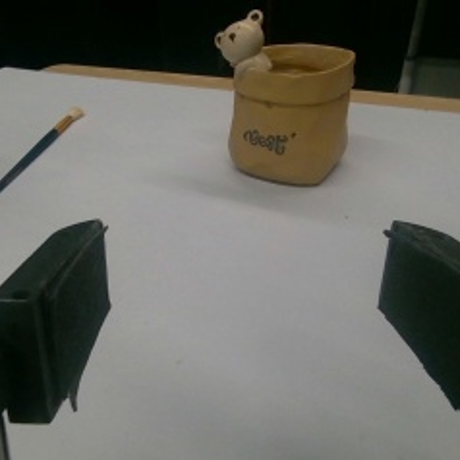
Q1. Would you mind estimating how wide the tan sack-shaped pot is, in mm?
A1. The tan sack-shaped pot is roughly 73 millimetres across.

